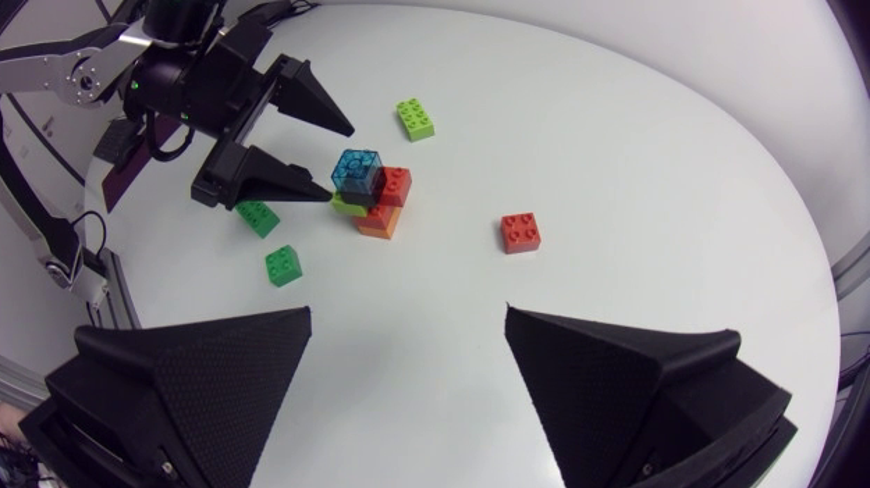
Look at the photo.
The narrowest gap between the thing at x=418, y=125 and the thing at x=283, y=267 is 7.5 in.
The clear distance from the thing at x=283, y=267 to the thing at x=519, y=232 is 7.8 in.
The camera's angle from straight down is 29 deg.
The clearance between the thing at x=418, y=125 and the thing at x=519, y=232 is 6.1 in.
